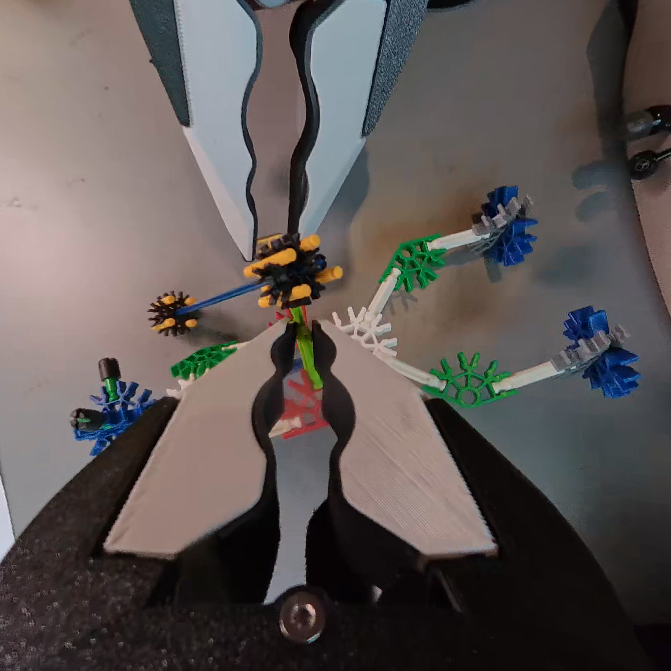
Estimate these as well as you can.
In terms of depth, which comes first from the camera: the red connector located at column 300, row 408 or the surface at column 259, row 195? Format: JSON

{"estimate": "red connector located at column 300, row 408"}

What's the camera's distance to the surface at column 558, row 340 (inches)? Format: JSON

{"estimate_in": 8.9}

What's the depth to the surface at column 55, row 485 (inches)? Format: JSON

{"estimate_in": 8.4}

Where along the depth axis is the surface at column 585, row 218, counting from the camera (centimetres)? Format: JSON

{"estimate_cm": 23.2}

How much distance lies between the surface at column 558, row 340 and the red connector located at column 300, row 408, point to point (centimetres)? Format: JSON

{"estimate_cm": 15.1}

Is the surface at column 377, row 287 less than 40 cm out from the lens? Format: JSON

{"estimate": true}

